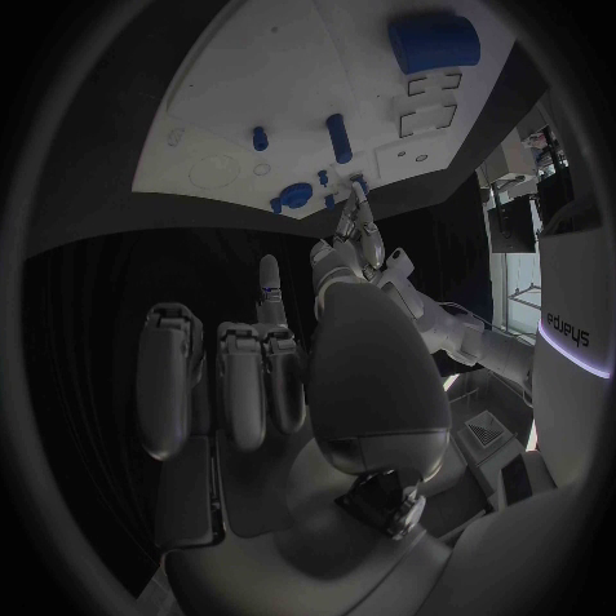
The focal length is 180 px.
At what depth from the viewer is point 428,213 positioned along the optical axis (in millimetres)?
1016

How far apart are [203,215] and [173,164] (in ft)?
0.472

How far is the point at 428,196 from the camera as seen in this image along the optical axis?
45.7cm

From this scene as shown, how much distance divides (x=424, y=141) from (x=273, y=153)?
214 mm

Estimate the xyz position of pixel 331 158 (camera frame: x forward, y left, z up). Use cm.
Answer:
(21.4, -3.4, 17.3)

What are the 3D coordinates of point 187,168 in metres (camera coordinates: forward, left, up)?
(0.141, 0.134, 0.125)

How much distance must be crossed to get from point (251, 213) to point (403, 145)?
0.978 feet

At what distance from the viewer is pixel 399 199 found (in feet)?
1.496

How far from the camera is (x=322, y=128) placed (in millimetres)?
138

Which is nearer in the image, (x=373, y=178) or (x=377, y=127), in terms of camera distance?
(x=377, y=127)

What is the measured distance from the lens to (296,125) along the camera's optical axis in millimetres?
128

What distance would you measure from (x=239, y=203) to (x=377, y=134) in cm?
23.5

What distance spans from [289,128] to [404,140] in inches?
6.77

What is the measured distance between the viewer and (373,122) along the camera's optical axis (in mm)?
149

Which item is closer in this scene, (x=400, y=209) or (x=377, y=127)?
(x=377, y=127)

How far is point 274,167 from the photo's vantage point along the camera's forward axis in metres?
0.203

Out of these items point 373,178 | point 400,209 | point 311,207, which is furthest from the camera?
point 400,209

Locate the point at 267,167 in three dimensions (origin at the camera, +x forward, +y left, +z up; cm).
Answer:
(19.9, 5.3, 15.1)

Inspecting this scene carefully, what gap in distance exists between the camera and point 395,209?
576mm

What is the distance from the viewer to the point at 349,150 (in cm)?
13.0

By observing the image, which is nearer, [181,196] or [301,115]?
[301,115]

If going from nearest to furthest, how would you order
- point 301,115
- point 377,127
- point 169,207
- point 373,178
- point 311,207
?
1. point 301,115
2. point 377,127
3. point 169,207
4. point 373,178
5. point 311,207

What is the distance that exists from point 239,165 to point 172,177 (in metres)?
0.083
